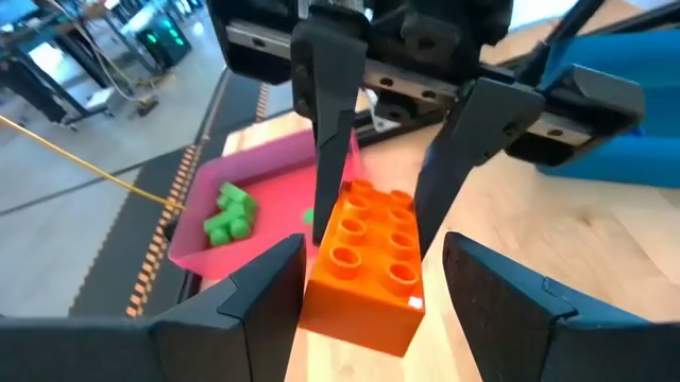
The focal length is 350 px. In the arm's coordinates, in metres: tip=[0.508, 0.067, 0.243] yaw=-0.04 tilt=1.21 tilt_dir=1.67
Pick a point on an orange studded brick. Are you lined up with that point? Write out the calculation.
Orange studded brick: pixel (364, 302)
Going straight down, the gripper lands at: (374, 254)
Offset right in the picture ≈ -0.001 m
Offset up in the picture ≈ -0.022 m
Picture right, in the arm's axes = (cos(yaw), sin(yaw)) = (cos(-0.04), sin(-0.04)) = (0.999, -0.040)
Picture up, in the arm's axes = (-sin(yaw), cos(yaw)) = (0.040, 0.999)
Move = offset right × picture right + offset up × picture up = -0.001 × (0.999, -0.040) + (-0.022) × (0.040, 0.999) = (-0.002, -0.022) m
New position = tip + move = (0.508, 0.067) + (-0.002, -0.022) = (0.506, 0.045) m
Distance to move = √((-0.002)² + (-0.022)²) = 0.022 m
Lined up (within 0.02 m)? 0.022 ≥ 0.02, so no
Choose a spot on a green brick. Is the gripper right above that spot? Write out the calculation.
Green brick: pixel (218, 233)
Going straight down, the gripper lands at: (374, 254)
Offset right in the picture ≈ -0.270 m
Offset up in the picture ≈ 0.247 m
Picture right, in the arm's axes = (cos(yaw), sin(yaw)) = (cos(-0.04), sin(-0.04)) = (0.999, -0.040)
Picture up, in the arm's axes = (-sin(yaw), cos(yaw)) = (0.040, 0.999)
Move = offset right × picture right + offset up × picture up = -0.270 × (0.999, -0.040) + 0.247 × (0.040, 0.999) = (-0.260, 0.258) m
New position = tip + move = (0.508, 0.067) + (-0.260, 0.258) = (0.248, 0.325) m
Distance to move = √((-0.260)² + 0.258²) = 0.366 m
Lined up (within 0.02 m)? 0.366 ≥ 0.02, so no
